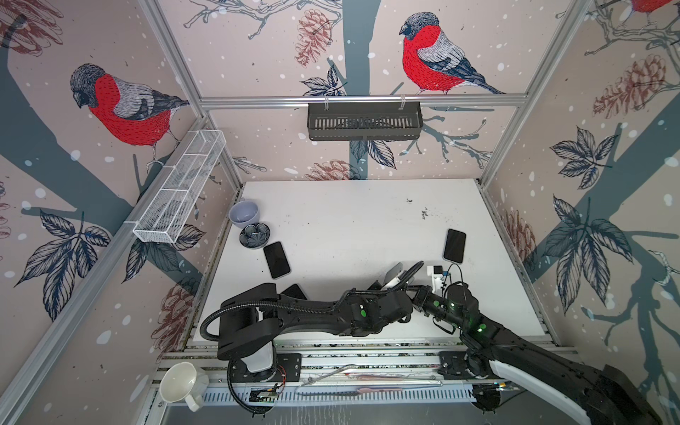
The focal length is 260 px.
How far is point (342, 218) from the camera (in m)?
1.113
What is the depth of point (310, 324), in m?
0.485
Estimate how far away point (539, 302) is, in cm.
91.9
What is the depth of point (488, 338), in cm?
60.8
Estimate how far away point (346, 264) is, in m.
0.967
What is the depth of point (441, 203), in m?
1.170
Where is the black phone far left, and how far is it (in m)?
(279, 266), 0.958 m
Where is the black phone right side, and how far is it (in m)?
(458, 238), 1.052 m
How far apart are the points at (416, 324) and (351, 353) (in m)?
0.225
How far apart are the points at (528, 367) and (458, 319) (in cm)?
16.5
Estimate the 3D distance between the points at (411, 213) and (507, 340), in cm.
62.1
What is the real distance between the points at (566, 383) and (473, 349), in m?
0.183
